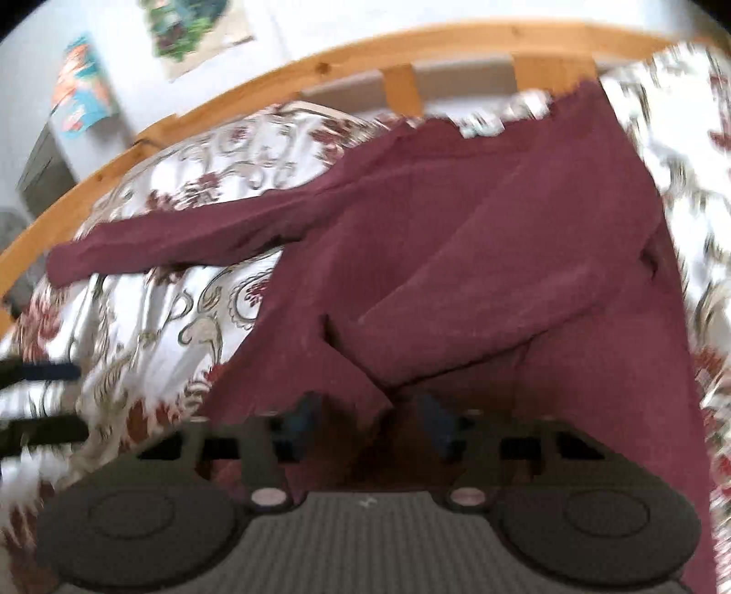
**How far back from the lens is the surface at x=593, y=174?**
about 0.193 meters

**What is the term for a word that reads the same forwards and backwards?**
Such a word is called a palindrome.

**Estimate the camera's range to the surface at x=224, y=145.**
about 0.439 meters

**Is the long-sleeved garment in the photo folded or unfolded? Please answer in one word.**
Unfolded

**Looking at this photo, what's the depth of the spot seen at x=372, y=354?**
about 0.193 meters

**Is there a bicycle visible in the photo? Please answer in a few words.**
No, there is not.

**What is the true 3D distance from the spot seen at x=372, y=354 to the surface at x=289, y=149?**
about 0.381 meters

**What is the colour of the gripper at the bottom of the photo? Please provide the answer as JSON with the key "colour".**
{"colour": "black"}

